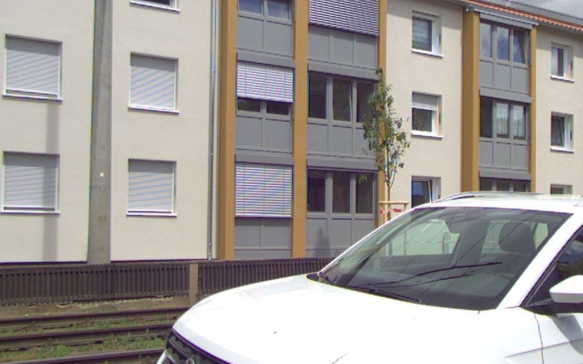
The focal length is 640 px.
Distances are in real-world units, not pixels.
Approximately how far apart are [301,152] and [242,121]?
1.97 m

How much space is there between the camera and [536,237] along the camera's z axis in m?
2.86

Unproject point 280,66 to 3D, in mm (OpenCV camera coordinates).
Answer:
(-304, -3151, 18074)

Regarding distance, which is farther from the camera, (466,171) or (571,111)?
(571,111)

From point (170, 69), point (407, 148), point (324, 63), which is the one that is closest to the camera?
point (170, 69)

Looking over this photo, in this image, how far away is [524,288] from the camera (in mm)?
2710

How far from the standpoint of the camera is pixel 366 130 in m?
16.8

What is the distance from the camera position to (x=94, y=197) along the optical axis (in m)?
12.3

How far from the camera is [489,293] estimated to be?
8.96ft

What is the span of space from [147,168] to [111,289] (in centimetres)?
657

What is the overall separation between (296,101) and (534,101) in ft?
34.7

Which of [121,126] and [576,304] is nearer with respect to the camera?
[576,304]

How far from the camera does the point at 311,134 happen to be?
18.5m

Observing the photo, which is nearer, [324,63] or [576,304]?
[576,304]

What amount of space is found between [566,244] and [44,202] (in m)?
14.4

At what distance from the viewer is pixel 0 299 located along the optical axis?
31.8 feet

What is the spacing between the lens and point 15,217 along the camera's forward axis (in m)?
15.0

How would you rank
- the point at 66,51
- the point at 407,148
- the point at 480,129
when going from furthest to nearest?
the point at 480,129 → the point at 407,148 → the point at 66,51

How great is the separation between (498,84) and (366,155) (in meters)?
6.32

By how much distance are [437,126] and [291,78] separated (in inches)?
237

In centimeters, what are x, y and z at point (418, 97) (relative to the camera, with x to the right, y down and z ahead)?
(423, -272, 2132)

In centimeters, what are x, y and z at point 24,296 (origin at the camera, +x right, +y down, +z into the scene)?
(-414, 171, 982)

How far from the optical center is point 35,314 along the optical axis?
9062mm
